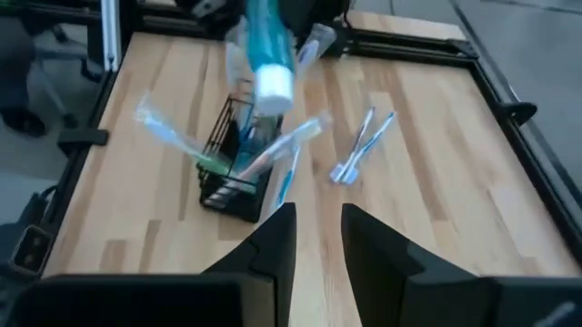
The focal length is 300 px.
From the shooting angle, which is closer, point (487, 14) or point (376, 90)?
point (376, 90)

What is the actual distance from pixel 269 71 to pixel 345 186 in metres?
0.31

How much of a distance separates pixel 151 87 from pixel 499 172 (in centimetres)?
62.2

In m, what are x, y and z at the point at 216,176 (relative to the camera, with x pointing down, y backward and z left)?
(0.015, -0.369, 0.093)

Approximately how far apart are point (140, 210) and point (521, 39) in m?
3.42

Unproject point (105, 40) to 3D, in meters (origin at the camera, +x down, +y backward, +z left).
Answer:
(-0.206, -0.485, 0.309)

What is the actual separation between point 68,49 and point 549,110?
3.06m

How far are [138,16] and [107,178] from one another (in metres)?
0.33

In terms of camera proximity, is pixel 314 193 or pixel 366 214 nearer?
pixel 366 214

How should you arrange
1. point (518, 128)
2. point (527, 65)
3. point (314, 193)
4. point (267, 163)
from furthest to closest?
point (527, 65), point (518, 128), point (314, 193), point (267, 163)

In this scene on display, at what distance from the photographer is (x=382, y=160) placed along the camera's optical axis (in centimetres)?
49.1

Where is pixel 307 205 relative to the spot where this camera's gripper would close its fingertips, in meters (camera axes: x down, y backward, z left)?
(0.041, -0.313, -0.013)

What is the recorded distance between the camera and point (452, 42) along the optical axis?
695mm

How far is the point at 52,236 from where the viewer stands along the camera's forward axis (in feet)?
1.10

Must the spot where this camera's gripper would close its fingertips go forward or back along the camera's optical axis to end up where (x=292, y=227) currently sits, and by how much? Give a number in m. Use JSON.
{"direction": "back", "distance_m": 0.026}

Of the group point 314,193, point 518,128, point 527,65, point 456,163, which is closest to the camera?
point 314,193

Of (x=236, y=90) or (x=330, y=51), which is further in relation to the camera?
(x=330, y=51)

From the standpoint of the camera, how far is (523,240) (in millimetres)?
452

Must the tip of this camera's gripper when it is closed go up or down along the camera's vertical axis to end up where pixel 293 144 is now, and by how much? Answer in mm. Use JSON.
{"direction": "up", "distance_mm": 38}

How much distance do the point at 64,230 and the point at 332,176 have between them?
1.160 feet

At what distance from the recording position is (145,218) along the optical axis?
1.227 ft

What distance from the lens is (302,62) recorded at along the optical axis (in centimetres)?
32.4

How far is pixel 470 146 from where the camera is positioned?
0.54 metres

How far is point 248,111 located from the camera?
1.311ft

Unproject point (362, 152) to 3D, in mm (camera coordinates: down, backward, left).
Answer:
(-20, -483, -116)

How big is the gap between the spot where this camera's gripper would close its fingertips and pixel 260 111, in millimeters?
84

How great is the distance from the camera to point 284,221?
0.286ft
